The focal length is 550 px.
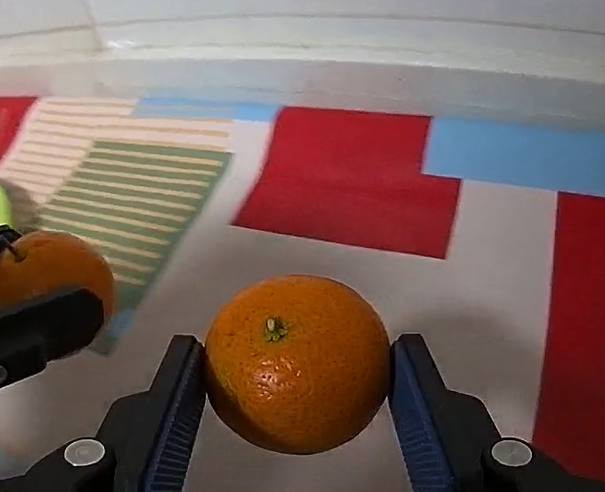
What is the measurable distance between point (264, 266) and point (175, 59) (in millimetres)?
157

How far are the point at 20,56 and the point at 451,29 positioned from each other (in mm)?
330

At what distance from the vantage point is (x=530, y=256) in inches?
8.81

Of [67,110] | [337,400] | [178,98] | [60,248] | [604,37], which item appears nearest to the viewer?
[337,400]

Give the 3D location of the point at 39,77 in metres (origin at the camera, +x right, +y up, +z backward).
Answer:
(-0.203, 0.127, -0.375)

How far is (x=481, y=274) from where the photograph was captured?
22.3 cm

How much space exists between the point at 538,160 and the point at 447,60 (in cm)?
6.9

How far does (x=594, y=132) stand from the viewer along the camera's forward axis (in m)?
0.247

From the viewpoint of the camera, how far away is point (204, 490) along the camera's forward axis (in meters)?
0.179

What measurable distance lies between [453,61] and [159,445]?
0.781 feet

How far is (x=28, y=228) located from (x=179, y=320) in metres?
0.131

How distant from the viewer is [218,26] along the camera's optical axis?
0.309 meters

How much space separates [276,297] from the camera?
11.4 cm

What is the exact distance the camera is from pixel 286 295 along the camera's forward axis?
11.4 centimetres

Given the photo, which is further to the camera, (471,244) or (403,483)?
(471,244)

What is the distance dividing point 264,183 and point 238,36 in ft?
0.318

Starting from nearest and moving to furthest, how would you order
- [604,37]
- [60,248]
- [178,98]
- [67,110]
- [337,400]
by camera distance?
[337,400], [60,248], [604,37], [178,98], [67,110]

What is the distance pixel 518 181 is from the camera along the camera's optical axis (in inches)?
9.76

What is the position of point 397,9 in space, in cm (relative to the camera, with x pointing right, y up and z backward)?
(5.0, 12.2, -26.3)

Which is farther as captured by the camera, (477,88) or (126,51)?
(126,51)

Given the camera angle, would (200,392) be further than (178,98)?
No

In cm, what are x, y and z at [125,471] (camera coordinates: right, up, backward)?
(-2.7, -3.5, -7.6)

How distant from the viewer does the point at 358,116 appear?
0.289 meters
